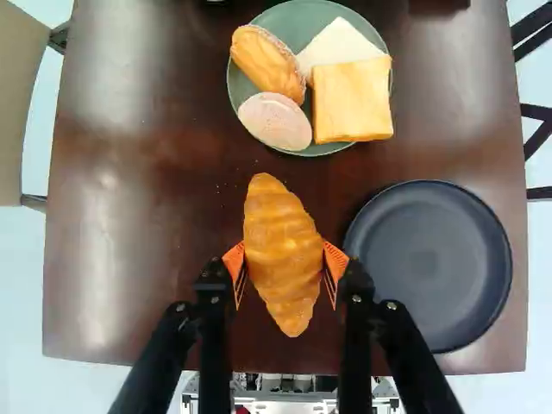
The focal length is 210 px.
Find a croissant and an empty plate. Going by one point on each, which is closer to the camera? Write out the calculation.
Croissant: pixel (283, 250), depth: about 15.2 cm
Empty plate: pixel (429, 263), depth: about 31.8 cm
Depths: 15.2 < 31.8
Closer: croissant
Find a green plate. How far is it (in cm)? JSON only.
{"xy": [303, 26], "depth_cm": 33.3}
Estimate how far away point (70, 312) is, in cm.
32.9
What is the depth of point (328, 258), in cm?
16.4
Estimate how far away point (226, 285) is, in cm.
13.0
